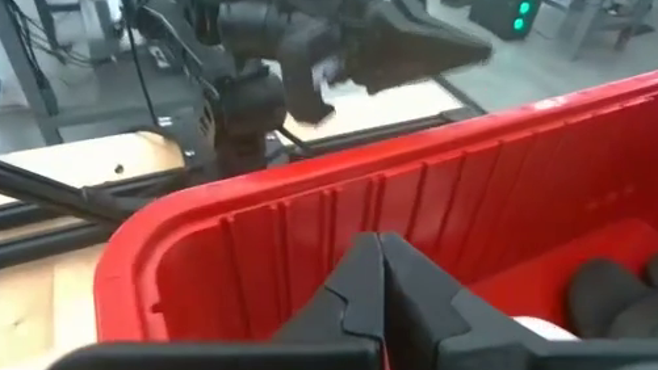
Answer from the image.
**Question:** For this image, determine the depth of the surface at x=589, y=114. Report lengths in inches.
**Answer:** ~12.8 inches

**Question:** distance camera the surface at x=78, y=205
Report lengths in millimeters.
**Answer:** ~423 millimeters

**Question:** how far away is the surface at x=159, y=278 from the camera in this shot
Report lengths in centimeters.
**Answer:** ~20.5 centimeters

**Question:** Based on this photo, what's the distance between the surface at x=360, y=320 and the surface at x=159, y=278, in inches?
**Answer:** ~6.6 inches

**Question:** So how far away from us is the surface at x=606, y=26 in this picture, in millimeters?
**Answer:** ~2914 millimeters

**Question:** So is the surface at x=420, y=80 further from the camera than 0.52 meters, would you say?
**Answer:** no

